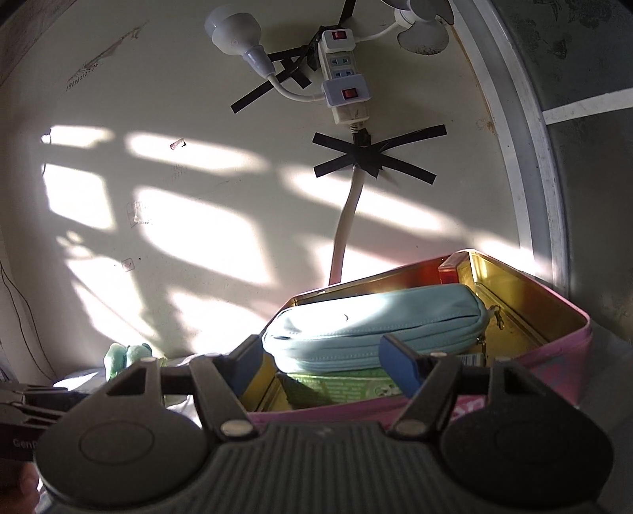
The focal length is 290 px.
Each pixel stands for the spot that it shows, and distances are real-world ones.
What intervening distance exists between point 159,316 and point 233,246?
231 millimetres

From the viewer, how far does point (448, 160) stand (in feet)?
1.45

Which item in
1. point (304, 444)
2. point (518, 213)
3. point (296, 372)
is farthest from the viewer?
point (518, 213)

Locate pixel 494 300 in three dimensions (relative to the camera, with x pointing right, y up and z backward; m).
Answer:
(0.236, -0.039, -0.360)

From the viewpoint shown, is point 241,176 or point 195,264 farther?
point 195,264

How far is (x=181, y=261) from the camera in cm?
50.4

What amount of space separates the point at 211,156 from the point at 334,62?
258 millimetres

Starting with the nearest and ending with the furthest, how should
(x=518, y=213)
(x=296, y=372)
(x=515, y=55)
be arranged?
(x=296, y=372) → (x=515, y=55) → (x=518, y=213)

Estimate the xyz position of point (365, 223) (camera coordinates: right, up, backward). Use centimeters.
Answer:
(6.7, 8.1, -47.5)

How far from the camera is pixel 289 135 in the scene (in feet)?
1.46

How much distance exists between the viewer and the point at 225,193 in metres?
0.47

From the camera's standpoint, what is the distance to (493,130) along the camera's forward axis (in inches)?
16.61

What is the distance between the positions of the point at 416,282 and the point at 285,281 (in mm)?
220

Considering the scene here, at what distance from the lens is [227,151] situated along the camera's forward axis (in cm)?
45.2

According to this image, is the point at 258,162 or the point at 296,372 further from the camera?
the point at 258,162

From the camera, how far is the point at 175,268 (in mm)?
508

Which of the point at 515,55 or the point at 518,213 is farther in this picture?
the point at 518,213

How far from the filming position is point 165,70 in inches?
16.10

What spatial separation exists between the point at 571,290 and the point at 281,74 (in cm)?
63.8

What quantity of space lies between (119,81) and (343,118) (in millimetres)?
495

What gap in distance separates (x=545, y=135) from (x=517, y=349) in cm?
34.9

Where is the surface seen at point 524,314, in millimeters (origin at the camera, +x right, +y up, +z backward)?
(226, -47, -275)

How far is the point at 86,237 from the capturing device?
1.631 ft
